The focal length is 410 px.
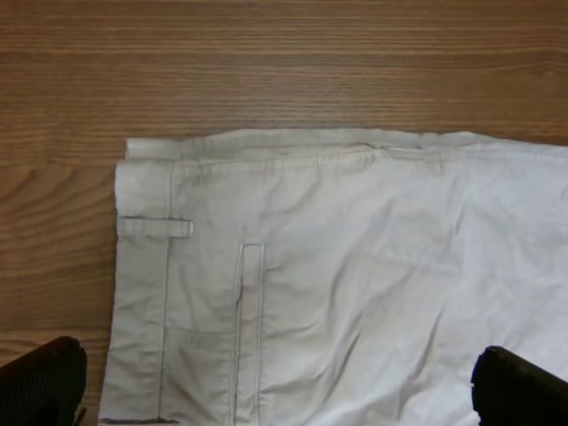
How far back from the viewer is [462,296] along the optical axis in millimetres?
351

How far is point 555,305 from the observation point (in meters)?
0.37

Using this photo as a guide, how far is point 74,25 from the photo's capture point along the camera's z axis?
0.32m

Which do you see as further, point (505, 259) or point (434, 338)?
point (505, 259)

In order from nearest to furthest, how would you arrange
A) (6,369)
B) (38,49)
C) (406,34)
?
(6,369) < (38,49) < (406,34)

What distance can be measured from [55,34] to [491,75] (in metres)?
0.37

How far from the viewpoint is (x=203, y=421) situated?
0.31 metres

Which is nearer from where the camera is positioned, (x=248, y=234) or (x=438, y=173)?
(x=248, y=234)

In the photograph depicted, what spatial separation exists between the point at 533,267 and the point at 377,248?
0.15m

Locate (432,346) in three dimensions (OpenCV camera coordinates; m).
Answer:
(0.122, 0.111, 0.336)

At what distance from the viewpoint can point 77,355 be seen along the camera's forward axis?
9.3 centimetres

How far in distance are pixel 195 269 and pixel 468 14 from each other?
1.090 feet

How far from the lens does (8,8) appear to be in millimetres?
312

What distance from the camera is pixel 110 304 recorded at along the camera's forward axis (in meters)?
0.32

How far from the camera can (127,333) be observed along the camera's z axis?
1.034ft

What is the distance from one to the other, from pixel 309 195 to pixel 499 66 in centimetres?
21.6

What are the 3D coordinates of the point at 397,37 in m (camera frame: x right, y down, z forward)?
(0.100, -0.155, 0.361)

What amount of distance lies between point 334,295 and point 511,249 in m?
0.17

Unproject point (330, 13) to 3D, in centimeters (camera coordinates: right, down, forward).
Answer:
(4.0, -17.1, 35.2)

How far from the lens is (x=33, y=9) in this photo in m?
0.32

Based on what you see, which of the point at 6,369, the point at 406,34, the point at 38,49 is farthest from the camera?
the point at 406,34

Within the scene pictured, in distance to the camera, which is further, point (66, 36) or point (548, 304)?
point (548, 304)

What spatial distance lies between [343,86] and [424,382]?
25.5cm
